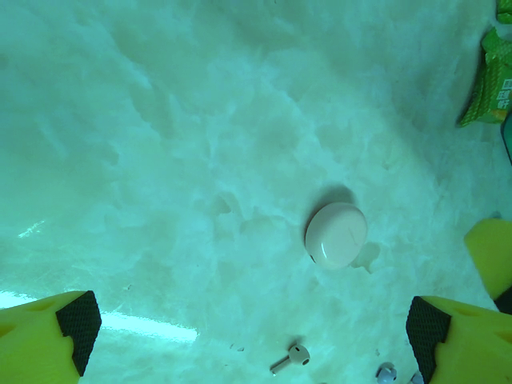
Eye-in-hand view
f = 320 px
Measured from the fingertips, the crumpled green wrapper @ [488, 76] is 31 centimeters away.
